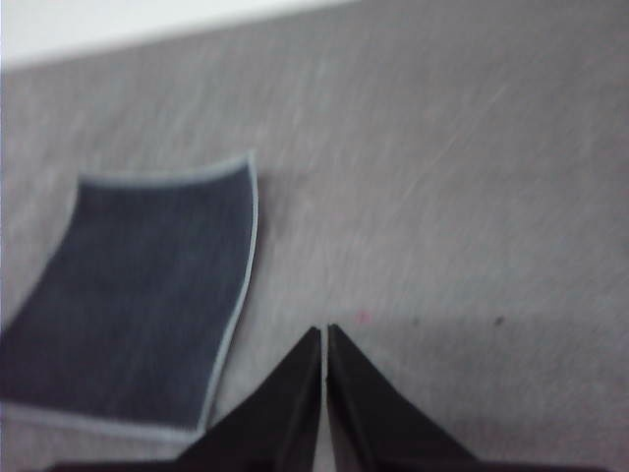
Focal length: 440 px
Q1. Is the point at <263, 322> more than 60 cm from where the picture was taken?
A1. no

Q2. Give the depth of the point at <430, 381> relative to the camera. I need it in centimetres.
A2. The point at <430, 381> sits about 28.0 cm away.

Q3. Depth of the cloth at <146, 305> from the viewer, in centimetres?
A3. 37.4 cm.

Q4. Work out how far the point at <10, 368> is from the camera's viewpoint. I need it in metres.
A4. Somewhere near 0.366 m.

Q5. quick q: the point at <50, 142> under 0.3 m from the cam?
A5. no

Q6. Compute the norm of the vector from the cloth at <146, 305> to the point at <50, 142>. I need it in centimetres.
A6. Somewhere around 35.0 cm.

